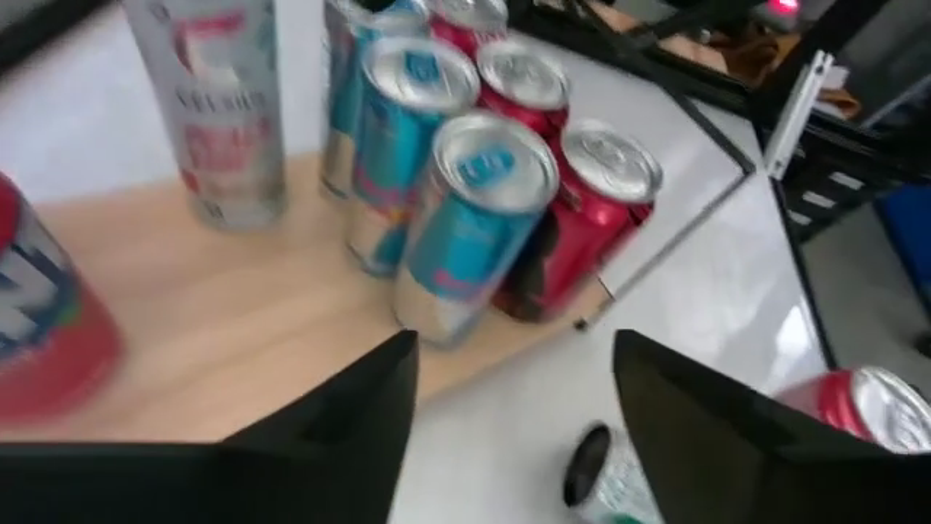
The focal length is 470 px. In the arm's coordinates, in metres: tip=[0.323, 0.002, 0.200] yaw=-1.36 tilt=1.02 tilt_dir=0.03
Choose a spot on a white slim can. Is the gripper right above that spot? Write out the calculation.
White slim can: pixel (218, 101)
Where the gripper would land: (387, 508)
Offset right in the picture: about -0.111 m
Offset up in the picture: about 0.133 m
Picture right, in the arm's axes = (cos(yaw), sin(yaw)) = (cos(-1.36), sin(-1.36)) = (0.209, -0.978)
Picture up, in the arm's axes = (-sin(yaw), cos(yaw)) = (0.978, 0.209)
Move = offset right * picture right + offset up * picture up = -0.111 * (0.209, -0.978) + 0.133 * (0.978, 0.209) = (0.107, 0.136) m
Goal = tip + move = (0.323, 0.002) + (0.107, 0.136) = (0.430, 0.138) m
Length of the move = sqrt(0.107^2 + 0.136^2) = 0.173 m
Lined up (within 0.02 m)? 0.173 >= 0.02, so no
